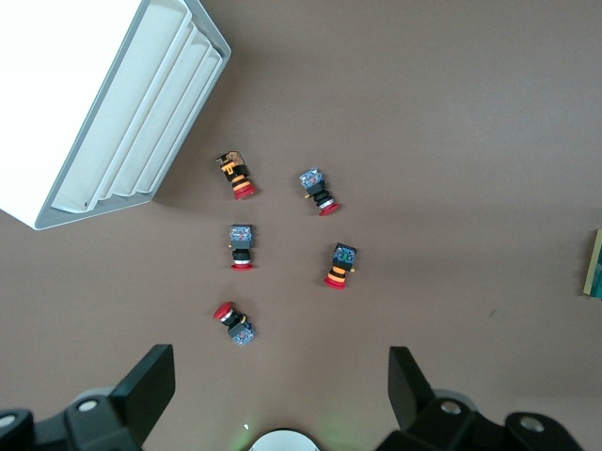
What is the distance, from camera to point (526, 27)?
0.584 meters

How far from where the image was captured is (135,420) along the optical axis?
11.7 cm

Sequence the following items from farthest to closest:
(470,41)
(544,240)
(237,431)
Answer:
(237,431) → (544,240) → (470,41)

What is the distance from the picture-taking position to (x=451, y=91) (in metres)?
0.601

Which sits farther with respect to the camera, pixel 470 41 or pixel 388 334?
pixel 388 334

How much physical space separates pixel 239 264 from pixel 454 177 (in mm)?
401

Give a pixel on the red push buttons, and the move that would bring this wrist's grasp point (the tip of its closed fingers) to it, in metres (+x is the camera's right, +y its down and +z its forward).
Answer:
[242,248], offset (-0.095, -0.030, 0.461)

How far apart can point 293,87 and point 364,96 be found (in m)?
0.117

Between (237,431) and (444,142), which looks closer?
(444,142)

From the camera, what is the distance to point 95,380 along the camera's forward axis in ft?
2.289

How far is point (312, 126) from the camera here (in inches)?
24.06

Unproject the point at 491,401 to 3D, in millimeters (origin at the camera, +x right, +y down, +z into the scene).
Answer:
(368, 339, 710)

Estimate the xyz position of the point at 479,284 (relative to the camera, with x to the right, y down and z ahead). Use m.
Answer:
(0.321, 0.100, 0.664)

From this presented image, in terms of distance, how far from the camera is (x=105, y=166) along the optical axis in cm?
41.5

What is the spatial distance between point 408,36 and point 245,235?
421 mm

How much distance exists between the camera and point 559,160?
62.4 centimetres

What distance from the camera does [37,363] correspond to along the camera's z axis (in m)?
0.690

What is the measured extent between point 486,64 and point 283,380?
2.180ft
